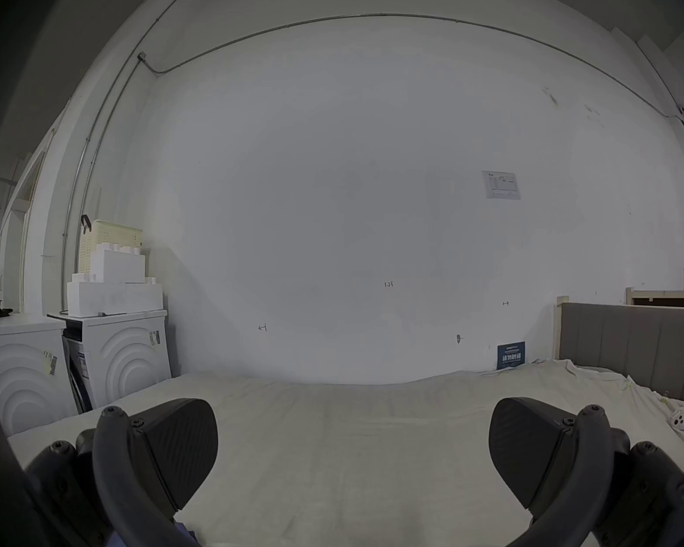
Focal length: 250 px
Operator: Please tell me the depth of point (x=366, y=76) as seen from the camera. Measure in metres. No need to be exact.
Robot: Approximately 1.2 m.
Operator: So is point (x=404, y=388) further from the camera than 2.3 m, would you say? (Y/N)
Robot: N.
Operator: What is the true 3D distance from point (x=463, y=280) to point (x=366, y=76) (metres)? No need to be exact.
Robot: Approximately 1.4 m.
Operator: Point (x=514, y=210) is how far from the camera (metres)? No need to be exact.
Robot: Approximately 1.1 m.
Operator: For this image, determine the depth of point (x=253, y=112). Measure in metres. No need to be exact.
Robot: Approximately 1.3 m.
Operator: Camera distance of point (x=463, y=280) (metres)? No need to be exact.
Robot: Approximately 1.1 m.
